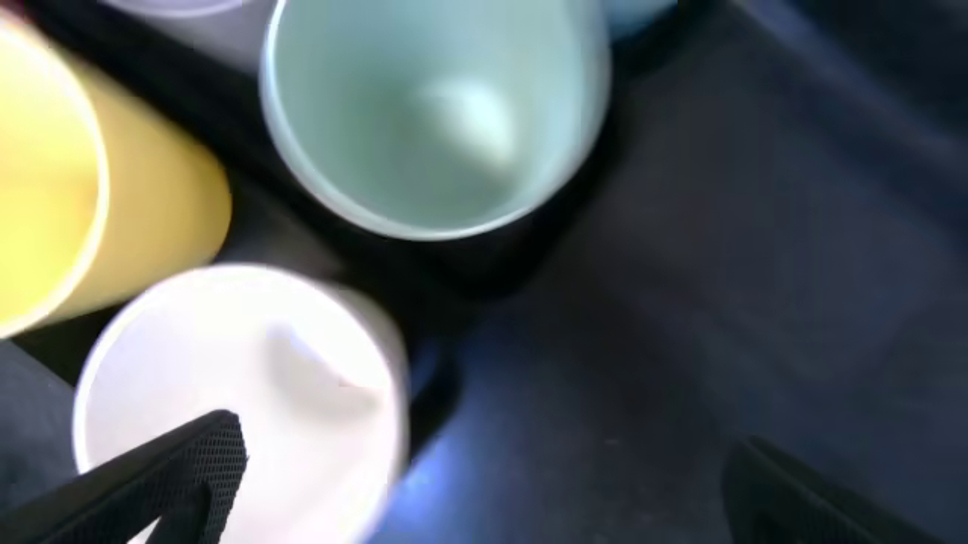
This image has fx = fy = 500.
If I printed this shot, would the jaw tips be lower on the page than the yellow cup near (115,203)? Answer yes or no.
yes
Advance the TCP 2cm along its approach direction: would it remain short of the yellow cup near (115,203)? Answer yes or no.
yes
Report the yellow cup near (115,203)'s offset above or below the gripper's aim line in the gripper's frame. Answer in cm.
up by 3.4cm
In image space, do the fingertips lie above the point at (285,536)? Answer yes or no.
yes
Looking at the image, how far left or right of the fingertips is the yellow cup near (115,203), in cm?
left by 8.7cm
